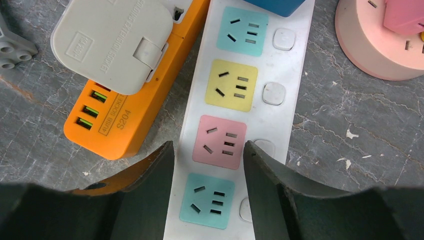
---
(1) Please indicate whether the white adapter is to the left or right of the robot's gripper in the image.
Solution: left
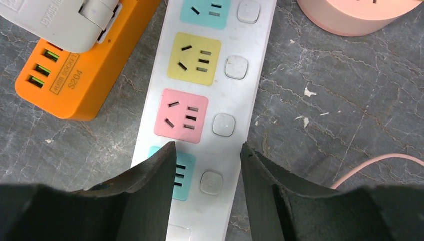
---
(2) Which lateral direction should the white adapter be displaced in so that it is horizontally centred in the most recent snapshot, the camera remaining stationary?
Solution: right
